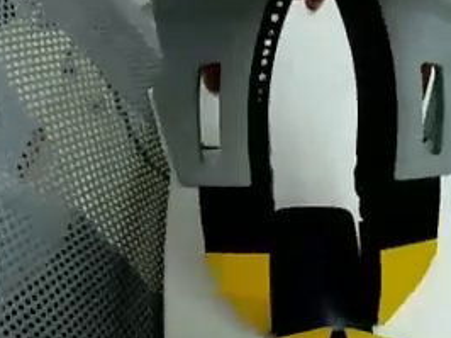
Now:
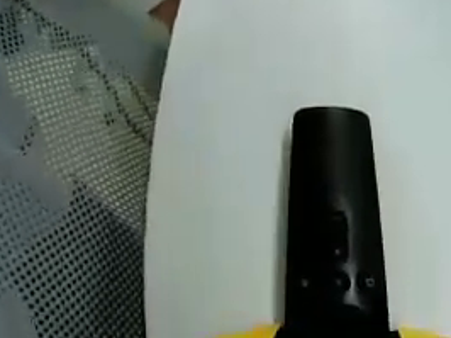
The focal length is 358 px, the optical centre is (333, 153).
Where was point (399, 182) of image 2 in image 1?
[426, 292]
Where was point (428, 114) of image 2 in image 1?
out of view
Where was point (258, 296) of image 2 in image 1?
out of view
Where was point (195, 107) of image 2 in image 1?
hidden
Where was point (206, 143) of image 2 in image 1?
hidden
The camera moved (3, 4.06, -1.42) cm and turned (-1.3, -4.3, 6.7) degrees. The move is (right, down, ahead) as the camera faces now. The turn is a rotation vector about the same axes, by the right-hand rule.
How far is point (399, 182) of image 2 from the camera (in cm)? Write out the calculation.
Match in image 1: (426, 292)
Lens distortion: too large to triangulate
Depth ≈ 16.2 cm
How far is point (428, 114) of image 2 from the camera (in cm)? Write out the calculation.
Match in image 1: out of view, so can't triangulate
Depth ≈ 18.5 cm
